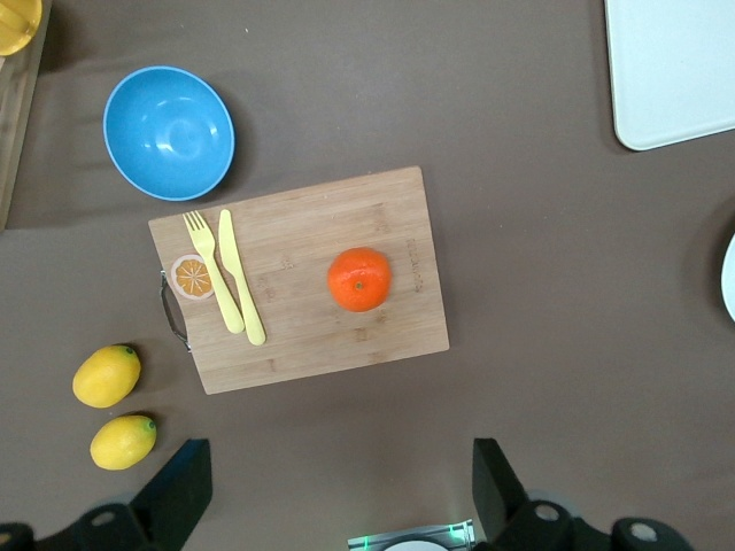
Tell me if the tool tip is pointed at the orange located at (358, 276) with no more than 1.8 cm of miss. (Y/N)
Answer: N.
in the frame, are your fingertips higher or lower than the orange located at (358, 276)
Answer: Lower.
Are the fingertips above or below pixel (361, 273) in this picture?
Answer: Below.
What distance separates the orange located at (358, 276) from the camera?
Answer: 49.0 cm.
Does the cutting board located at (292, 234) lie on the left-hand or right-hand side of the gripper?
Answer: Left.
